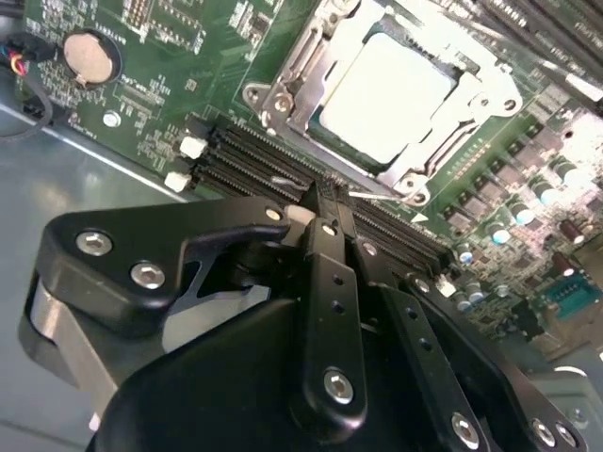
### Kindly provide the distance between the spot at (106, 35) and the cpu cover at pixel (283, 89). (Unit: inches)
Somewhere around 3in.

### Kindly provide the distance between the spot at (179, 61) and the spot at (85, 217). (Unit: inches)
Somewhere around 4in.

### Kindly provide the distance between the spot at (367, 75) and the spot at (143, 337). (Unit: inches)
Somewhere around 5in.

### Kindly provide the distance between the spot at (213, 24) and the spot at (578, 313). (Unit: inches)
Somewhere around 9in.

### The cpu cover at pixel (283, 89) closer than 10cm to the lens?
no

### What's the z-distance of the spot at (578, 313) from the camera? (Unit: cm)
It's 20cm away.

